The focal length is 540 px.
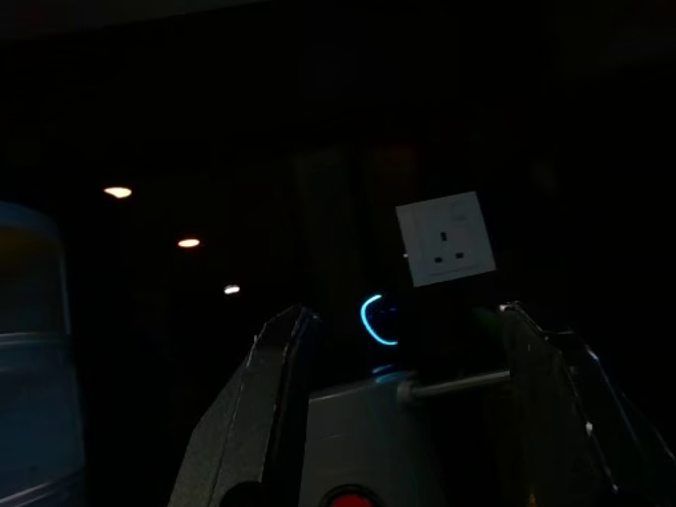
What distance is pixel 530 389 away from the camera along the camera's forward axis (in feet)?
0.303

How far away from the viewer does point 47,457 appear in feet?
1.342

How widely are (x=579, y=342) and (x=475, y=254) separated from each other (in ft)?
1.513

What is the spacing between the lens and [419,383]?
1.246 ft

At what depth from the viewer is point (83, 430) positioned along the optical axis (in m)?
0.449

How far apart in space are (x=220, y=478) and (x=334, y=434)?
0.314 meters

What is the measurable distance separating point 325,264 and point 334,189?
79mm

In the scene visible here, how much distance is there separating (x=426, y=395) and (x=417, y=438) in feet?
0.106

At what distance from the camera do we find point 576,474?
0.237ft

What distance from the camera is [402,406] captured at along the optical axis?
0.374 metres

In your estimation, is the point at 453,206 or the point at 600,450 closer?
the point at 600,450

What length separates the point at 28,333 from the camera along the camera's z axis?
39.4 cm

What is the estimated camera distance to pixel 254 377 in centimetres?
8.4

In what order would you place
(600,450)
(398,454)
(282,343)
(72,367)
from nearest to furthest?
(600,450), (282,343), (398,454), (72,367)

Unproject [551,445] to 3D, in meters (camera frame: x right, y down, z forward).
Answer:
(0.033, 0.029, 0.081)

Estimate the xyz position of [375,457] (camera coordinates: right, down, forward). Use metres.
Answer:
(0.026, 0.136, 0.362)

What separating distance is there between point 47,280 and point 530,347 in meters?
0.449

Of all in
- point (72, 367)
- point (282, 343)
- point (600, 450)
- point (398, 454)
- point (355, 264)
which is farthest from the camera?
point (355, 264)

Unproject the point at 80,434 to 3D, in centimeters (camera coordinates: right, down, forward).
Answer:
(-20.7, 14.6, 44.4)

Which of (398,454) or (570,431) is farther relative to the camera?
(398,454)

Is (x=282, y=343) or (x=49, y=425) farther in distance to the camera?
(x=49, y=425)

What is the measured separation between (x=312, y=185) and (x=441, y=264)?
15.5 cm

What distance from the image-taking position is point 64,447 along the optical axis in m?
0.425
